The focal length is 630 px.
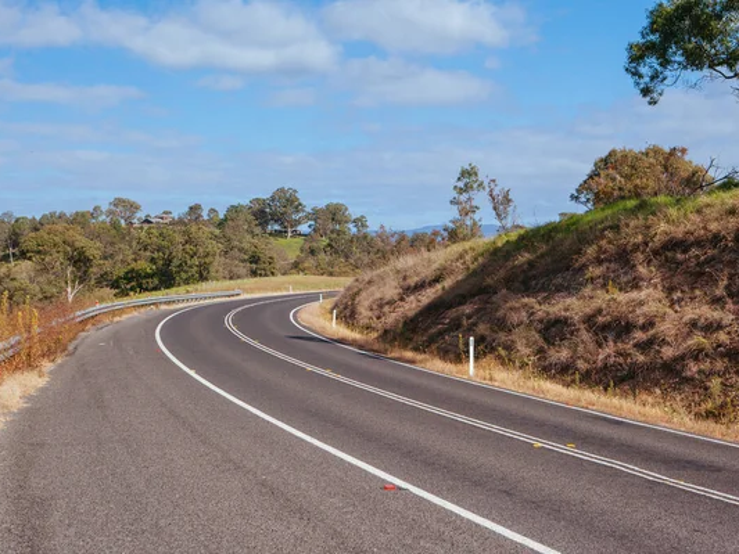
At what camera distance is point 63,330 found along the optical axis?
62.8ft

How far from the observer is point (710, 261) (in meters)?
15.4

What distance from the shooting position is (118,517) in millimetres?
5709

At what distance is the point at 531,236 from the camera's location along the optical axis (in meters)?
25.6

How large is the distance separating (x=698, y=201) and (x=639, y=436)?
11.1m

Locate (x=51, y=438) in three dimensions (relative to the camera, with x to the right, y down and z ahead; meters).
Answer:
(-4.27, 2.17, 8.57)

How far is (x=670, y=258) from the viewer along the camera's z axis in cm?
1659

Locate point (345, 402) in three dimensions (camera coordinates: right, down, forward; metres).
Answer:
(-0.43, 2.31, 11.65)

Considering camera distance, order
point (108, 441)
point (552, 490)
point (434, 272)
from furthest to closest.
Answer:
1. point (434, 272)
2. point (108, 441)
3. point (552, 490)

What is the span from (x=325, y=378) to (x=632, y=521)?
31.0 ft

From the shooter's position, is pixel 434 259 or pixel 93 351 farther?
pixel 434 259

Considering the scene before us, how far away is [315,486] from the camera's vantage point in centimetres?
660

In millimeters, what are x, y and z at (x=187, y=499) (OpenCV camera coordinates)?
(-1765, 2164, 6175)

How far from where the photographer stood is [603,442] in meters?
9.05

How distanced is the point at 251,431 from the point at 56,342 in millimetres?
10757

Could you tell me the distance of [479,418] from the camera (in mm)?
10514

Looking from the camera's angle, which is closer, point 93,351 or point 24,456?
point 24,456

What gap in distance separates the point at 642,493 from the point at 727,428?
4.81m

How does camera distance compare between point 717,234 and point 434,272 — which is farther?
point 434,272

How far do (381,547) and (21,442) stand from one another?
18.6 ft

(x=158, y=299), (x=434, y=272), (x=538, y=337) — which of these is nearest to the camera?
(x=538, y=337)

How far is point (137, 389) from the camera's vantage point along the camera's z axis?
12379 millimetres

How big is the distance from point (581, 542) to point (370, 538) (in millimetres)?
1754
